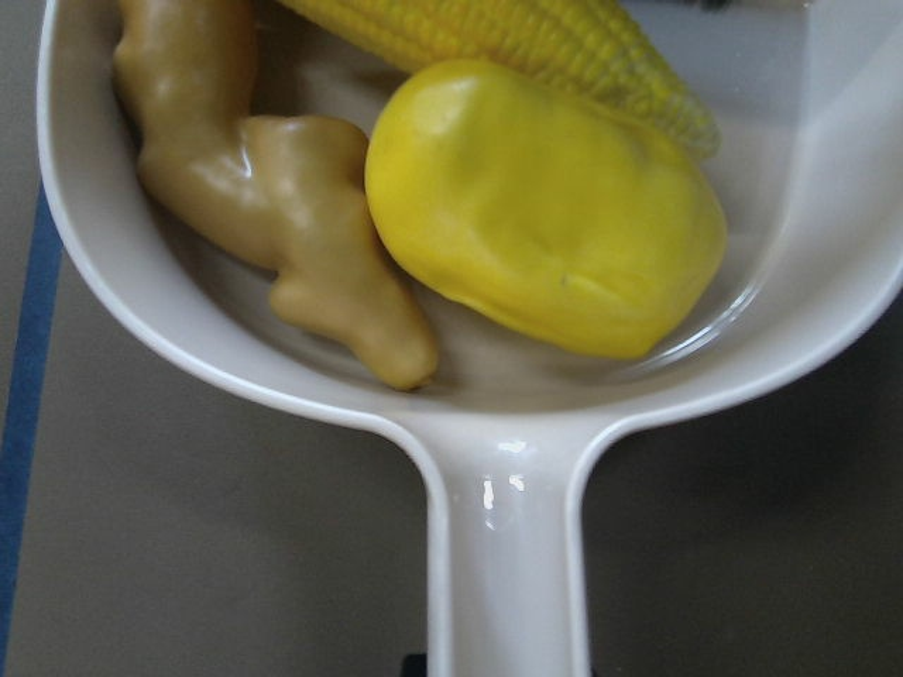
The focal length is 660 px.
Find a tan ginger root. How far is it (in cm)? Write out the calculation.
Location: (268, 186)
Edge pixels: (214, 242), (350, 124)
Span in pixels = √((350 - 214)² + (242 - 124)²) = 180 px
Physical span ≈ 4.7 cm
Distance from the camera = focal length · physical span / span in pixels = 660 · 4.7 / 180 = 17.2 cm
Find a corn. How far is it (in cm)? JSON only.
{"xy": [584, 48], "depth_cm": 16.2}
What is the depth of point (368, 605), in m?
0.20
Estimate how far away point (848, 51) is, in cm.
19.8
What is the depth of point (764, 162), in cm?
20.3
